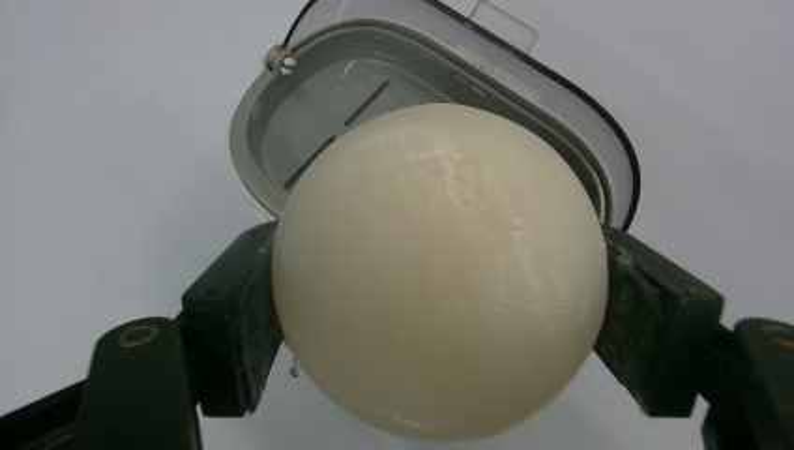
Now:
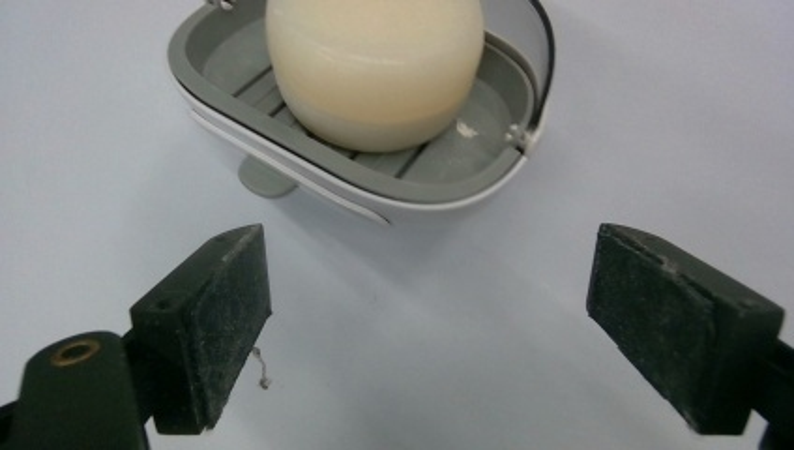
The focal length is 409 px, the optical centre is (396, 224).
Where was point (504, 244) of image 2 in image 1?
hidden
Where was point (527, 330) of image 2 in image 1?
[560, 409]
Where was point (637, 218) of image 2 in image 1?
hidden
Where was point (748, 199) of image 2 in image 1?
[790, 307]
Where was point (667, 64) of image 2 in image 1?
[726, 161]
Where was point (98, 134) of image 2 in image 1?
[122, 136]
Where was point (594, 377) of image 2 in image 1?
out of view
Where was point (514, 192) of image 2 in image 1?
hidden
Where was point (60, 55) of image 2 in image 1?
[87, 43]
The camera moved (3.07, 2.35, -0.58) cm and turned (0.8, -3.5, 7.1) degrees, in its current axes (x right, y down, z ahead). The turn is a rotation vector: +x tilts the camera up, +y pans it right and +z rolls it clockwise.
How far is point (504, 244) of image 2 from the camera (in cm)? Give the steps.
Match in image 1: hidden, so can't triangulate
Estimated depth ≈ 16.2 cm
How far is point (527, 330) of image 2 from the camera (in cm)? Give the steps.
Match in image 1: (560, 409)
Lens distortion: small
Without the rotation = (560, 409) rotated by (-0.8, 3.5, -7.1) degrees = (614, 397)
Disparity in x = 614 - 527 = 87 px
Pixels from centre = 614 - 396 = 218 px
Depth = (focal length · move right - pixels from centre · move ahead) / disparity = (409 · 3.07 - 218 · (-0.58)) / 87 = (1255.63 - (-126.44)) / 87 = 1382.07 / 87 = 15.9 cm
